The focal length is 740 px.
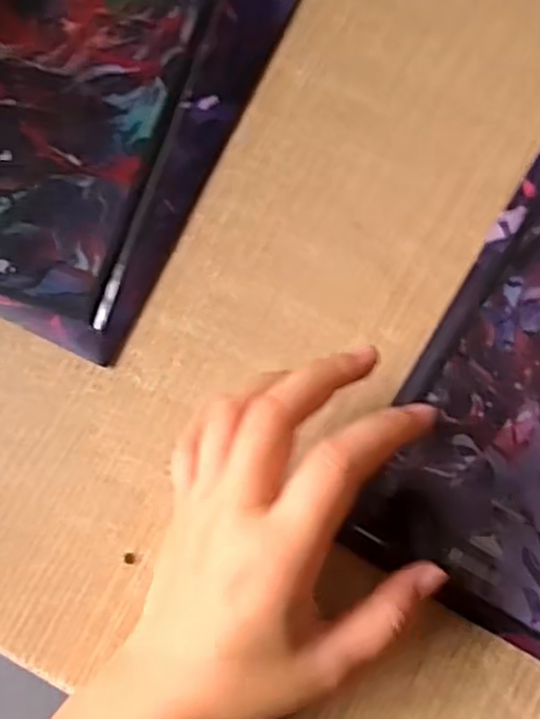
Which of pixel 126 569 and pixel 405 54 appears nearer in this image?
pixel 126 569

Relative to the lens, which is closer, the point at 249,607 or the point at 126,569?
the point at 249,607

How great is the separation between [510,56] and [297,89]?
8.9 centimetres

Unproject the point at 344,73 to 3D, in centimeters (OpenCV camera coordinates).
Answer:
(3.1, -11.8, 33.4)

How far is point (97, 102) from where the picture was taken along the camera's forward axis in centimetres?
33.1

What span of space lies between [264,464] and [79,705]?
0.399 feet

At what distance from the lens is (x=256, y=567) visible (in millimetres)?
227

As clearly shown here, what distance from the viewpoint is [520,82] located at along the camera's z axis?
1.066 ft

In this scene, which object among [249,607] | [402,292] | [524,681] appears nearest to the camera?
[249,607]

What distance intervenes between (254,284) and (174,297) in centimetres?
3.4

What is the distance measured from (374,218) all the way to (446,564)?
0.471 ft

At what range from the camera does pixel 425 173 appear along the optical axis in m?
0.322

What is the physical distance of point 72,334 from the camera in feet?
1.028

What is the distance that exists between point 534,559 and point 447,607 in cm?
3.8

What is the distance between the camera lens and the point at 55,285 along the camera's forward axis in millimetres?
317

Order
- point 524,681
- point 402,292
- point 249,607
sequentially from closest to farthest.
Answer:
point 249,607 < point 524,681 < point 402,292

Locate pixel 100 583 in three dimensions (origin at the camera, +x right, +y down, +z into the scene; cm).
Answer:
(-6.9, 9.2, 29.4)

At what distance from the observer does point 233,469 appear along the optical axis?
24.7 centimetres

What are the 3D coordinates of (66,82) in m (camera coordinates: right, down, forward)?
(-0.087, -0.116, 0.334)

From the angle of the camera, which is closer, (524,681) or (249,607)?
(249,607)

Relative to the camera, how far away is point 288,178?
324 millimetres

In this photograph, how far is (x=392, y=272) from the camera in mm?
313

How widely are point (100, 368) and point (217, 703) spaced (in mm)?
145
